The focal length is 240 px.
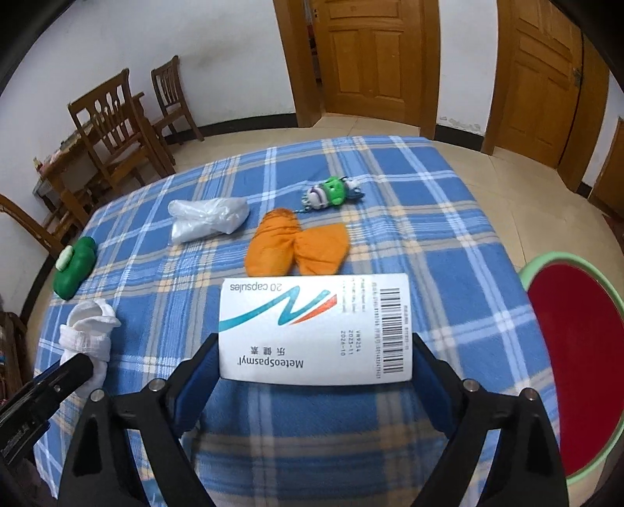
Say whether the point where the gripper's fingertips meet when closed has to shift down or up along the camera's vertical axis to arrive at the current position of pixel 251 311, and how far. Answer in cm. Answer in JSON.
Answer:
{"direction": "up", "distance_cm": 1.8}

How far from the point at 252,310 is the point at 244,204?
0.375ft

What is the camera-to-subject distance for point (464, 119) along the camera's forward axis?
1.070 metres

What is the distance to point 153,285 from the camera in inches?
6.79

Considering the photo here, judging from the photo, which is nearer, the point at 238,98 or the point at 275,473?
the point at 275,473

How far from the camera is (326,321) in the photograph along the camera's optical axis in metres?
0.099

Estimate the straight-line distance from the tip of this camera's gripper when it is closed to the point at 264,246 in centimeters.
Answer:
6.2

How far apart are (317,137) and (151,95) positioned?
179.1 cm

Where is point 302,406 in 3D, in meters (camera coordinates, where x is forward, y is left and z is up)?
(0.110, 0.005, -0.070)

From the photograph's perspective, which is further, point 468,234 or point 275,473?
point 468,234

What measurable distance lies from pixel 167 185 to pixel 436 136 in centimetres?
162.6

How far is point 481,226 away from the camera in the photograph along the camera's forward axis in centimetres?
15.7

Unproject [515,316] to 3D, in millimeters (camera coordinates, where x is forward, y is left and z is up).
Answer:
(112, -132, -29)

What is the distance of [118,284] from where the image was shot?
182 millimetres

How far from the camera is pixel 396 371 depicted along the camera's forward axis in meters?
0.090

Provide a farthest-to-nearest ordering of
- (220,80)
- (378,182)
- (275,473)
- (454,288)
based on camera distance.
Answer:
1. (220,80)
2. (378,182)
3. (454,288)
4. (275,473)

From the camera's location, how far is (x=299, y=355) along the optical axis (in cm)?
9.6

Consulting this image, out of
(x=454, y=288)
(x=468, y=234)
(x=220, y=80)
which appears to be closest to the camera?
(x=454, y=288)

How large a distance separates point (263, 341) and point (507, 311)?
0.149 meters

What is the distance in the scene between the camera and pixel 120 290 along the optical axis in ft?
0.578

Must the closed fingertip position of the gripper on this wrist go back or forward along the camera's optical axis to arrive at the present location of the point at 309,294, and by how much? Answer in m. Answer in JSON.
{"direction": "back", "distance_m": 0.026}

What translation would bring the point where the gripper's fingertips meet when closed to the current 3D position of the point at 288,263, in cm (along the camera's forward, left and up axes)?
(1.7, 1.6, 4.1)

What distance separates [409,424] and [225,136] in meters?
2.228

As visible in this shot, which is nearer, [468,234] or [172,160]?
[468,234]

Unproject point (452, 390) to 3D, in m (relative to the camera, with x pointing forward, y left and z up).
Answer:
(0.065, -0.048, -0.041)

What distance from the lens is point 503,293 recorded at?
0.403 feet

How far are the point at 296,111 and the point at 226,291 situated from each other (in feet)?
5.946
